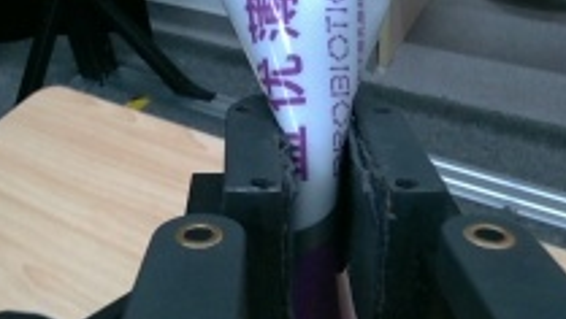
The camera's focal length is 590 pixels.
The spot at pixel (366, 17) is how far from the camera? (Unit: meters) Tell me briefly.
Estimated at 0.086 m.
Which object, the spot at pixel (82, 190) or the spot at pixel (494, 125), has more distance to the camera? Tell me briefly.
The spot at pixel (494, 125) sits farther back.
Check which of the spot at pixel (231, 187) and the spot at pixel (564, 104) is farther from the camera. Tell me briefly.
the spot at pixel (564, 104)
